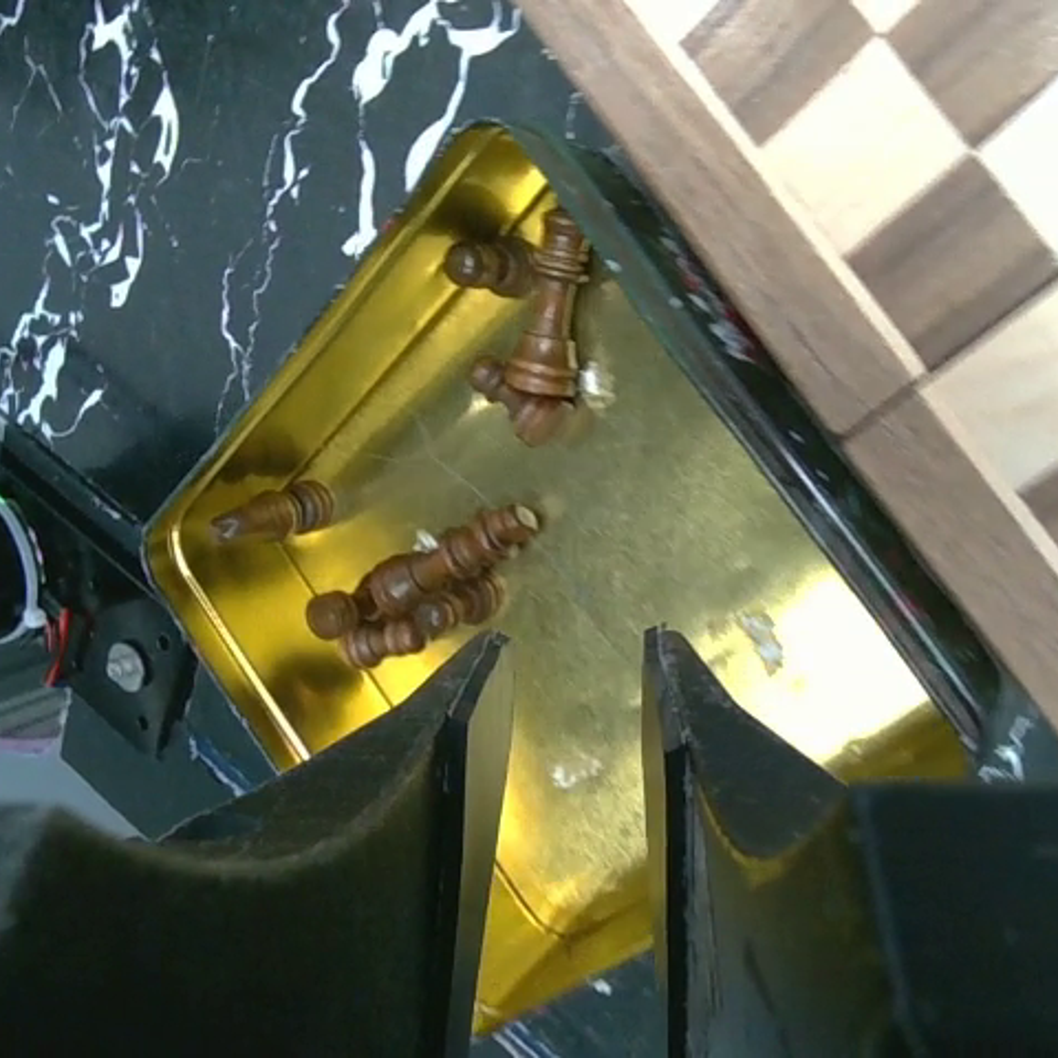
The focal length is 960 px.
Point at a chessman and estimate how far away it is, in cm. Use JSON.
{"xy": [428, 594], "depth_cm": 27.8}
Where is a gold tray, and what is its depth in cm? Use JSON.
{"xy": [675, 545], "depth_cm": 25.0}
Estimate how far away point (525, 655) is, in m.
0.28
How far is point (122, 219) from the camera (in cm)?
32.3
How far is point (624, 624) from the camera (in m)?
0.26
